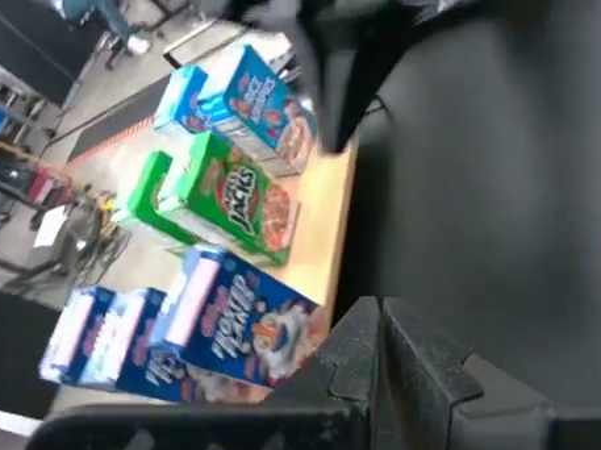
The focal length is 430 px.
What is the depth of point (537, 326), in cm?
30.3
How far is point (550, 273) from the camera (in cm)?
31.6
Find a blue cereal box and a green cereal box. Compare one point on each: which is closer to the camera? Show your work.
Blue cereal box: at (254, 113), depth ≈ 41.0 cm
Green cereal box: at (222, 199), depth ≈ 36.2 cm
Compare the depths: 36.2 < 41.0
Closer: green cereal box
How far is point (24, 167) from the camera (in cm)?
304.4
